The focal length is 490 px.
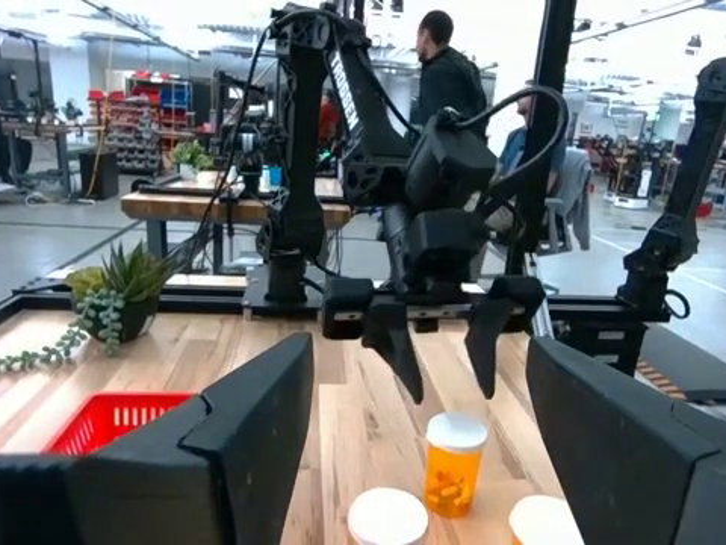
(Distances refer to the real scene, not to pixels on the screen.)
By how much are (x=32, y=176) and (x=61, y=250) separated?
160.1cm

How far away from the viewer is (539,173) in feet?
2.516

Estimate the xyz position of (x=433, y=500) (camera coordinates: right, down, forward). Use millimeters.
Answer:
(55, 176, 374)

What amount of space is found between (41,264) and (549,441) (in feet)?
12.905

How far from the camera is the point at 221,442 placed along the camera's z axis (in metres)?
0.062

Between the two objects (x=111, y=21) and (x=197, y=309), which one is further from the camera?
(x=111, y=21)

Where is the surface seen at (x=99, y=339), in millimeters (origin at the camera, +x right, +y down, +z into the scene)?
(-317, 81, 599)

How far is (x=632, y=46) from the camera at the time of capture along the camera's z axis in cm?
441.1

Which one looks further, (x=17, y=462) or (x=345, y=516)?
(x=345, y=516)

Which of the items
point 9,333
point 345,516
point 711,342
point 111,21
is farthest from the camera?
point 111,21

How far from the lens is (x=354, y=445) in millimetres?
448

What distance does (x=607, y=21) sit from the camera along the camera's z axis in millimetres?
4391

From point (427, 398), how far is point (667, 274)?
0.524 metres

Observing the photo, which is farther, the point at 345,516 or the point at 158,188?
the point at 158,188

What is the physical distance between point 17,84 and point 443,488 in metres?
5.542

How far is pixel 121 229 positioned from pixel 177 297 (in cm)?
400.5

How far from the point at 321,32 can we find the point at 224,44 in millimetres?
4175

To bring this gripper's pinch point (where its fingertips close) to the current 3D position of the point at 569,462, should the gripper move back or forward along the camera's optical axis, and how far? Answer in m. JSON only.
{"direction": "back", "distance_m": 0.023}

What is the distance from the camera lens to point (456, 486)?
0.362 metres

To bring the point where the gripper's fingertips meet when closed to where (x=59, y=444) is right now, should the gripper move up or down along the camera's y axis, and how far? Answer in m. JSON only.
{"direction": "down", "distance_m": 0.101}

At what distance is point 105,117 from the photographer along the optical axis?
4350mm

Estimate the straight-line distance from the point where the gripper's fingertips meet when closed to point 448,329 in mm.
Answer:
637

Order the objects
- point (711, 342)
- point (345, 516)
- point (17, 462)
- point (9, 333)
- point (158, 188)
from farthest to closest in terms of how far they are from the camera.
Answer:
1. point (711, 342)
2. point (158, 188)
3. point (9, 333)
4. point (345, 516)
5. point (17, 462)

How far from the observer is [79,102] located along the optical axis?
14.849ft

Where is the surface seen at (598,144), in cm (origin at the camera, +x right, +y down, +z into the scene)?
(230.5, -125.0, 469.3)

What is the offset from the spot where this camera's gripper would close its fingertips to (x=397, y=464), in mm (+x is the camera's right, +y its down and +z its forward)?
(15, 147, 316)

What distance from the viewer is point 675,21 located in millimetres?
4301
